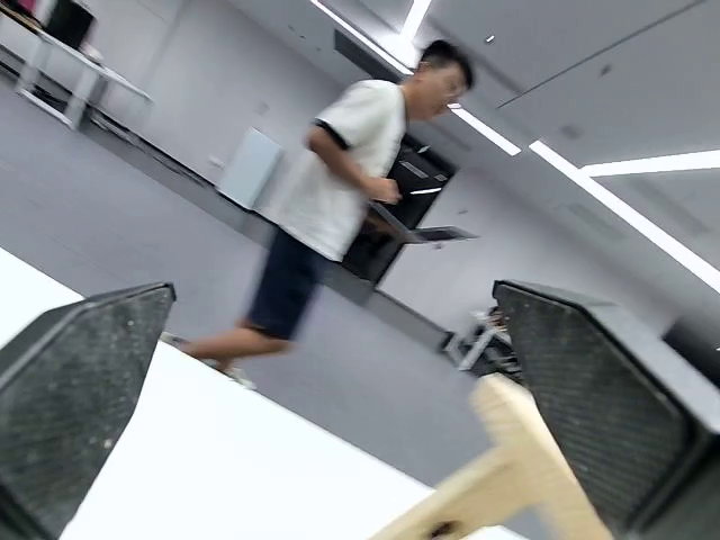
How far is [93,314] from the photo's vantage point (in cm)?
7.4

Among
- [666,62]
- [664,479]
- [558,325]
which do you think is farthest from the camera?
[666,62]

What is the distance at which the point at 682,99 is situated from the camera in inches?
83.55

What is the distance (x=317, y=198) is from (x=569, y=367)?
1147 millimetres

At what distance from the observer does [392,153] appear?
4.005 feet

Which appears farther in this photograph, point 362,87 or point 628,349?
point 362,87

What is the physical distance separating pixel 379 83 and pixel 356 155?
0.248 m

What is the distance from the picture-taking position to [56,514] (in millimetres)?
67

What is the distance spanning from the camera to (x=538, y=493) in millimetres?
198

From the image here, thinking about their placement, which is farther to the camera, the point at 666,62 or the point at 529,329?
the point at 666,62

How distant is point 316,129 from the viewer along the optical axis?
1.122 metres

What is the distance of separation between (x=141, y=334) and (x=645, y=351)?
0.362ft

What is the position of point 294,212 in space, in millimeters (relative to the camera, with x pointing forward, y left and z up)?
(1185, 215, 245)

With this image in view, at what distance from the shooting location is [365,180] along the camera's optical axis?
1.149 m

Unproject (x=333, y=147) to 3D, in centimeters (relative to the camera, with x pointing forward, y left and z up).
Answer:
(111.4, 7.2, 43.9)

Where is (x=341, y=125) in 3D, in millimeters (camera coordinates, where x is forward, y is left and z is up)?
(1101, 46, 507)

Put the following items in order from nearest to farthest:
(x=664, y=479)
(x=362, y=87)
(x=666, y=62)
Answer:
(x=664, y=479) → (x=362, y=87) → (x=666, y=62)

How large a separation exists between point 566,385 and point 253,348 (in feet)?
4.066

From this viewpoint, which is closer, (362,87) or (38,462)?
(38,462)

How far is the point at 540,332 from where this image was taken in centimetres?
8.3

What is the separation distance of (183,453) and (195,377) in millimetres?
116

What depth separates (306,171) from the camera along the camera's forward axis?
3.922 feet

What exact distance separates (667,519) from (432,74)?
1.359 metres
